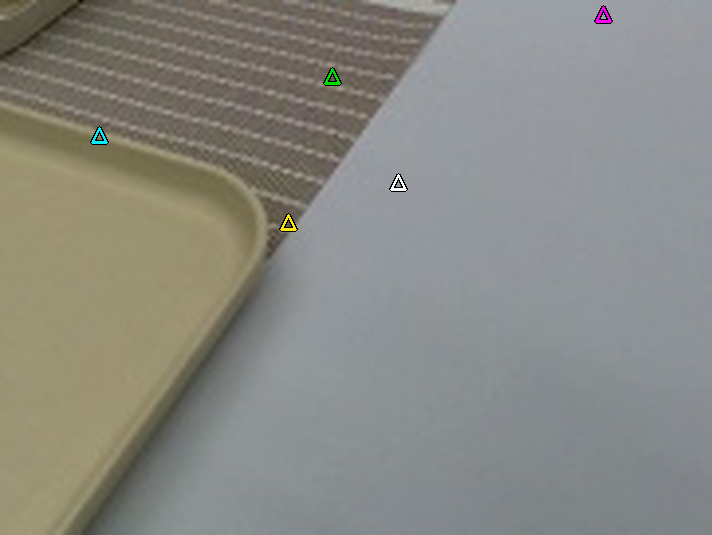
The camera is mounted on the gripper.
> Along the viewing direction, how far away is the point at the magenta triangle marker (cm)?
About 35.0 cm
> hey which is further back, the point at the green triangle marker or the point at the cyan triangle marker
The point at the green triangle marker
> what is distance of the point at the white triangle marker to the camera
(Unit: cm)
About 27.2 cm
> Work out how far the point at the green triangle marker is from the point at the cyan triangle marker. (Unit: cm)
About 9.2 cm
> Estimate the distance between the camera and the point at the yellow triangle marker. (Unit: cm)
About 25.8 cm
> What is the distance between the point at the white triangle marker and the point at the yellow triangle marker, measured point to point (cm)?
About 3.9 cm
